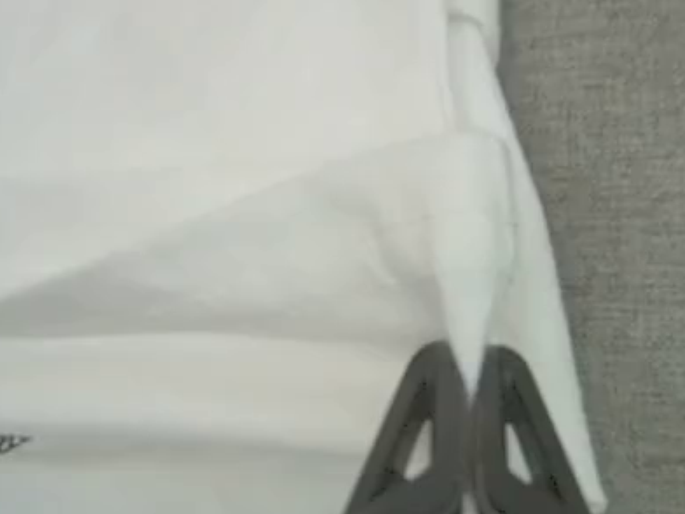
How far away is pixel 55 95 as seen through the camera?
0.584 feet

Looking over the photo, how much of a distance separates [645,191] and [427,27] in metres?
0.043

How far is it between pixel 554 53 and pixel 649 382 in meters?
0.049

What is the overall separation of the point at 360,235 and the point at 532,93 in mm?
32

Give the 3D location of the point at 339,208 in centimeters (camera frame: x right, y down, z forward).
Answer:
(0.0, -0.7, 12.7)

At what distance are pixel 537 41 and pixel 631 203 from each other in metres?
0.029

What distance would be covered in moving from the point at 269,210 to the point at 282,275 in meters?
0.010

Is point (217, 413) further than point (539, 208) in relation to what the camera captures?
Yes

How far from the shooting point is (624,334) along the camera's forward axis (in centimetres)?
11.3

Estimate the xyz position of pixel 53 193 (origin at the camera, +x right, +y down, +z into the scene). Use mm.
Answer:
(-53, -12, 168)

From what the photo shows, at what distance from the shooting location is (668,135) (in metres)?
0.113

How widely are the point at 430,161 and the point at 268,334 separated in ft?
0.138

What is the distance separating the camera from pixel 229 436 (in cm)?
14.4

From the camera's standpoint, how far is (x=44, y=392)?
16.4 centimetres

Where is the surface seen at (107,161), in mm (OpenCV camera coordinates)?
(-43, -18, 167)

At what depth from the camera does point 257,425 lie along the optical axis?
0.462ft

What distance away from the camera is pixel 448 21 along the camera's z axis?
0.131 metres

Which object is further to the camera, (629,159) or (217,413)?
(217,413)

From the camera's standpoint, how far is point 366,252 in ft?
0.410

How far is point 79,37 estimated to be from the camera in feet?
0.581
